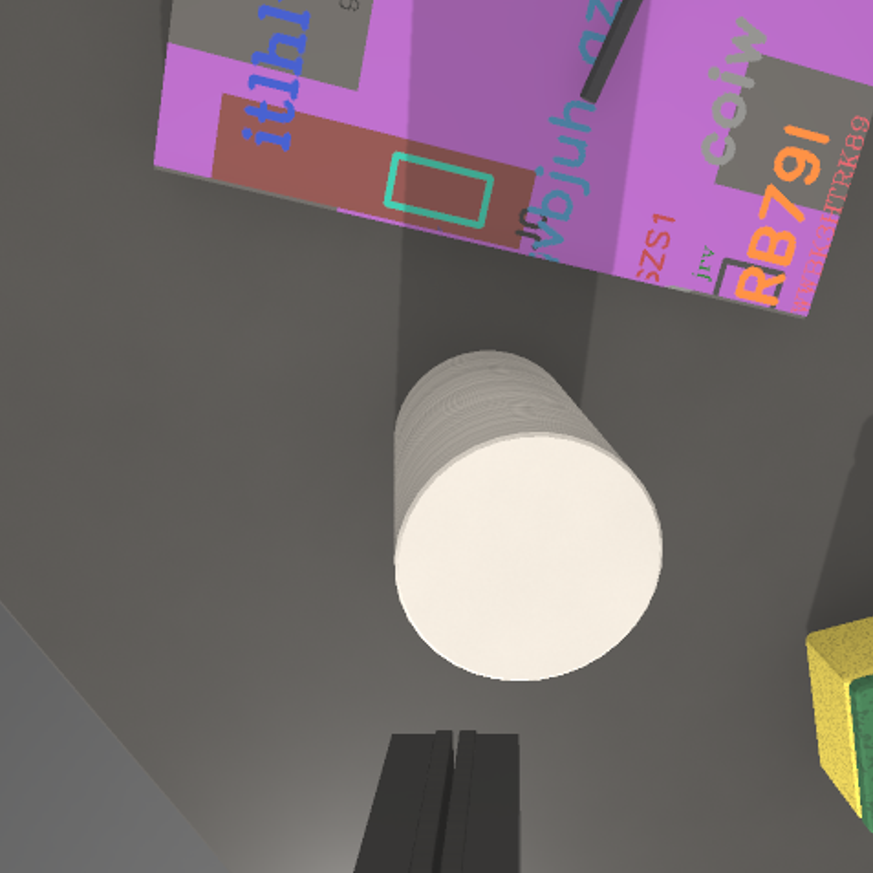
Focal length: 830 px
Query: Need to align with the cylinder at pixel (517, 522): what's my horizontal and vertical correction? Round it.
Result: Right by 1 centimeter, up by 2 centimeters
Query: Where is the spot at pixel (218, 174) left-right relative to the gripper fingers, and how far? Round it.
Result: Left by 7 centimeters
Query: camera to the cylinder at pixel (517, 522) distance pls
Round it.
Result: 17 centimeters
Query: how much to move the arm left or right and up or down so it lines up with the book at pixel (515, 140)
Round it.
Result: Right by 1 centimeter, up by 10 centimeters
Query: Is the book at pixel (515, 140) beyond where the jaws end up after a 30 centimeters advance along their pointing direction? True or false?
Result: False
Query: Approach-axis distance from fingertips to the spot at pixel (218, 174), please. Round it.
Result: 12 centimeters
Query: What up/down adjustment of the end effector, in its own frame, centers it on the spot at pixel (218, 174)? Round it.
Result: Up by 9 centimeters
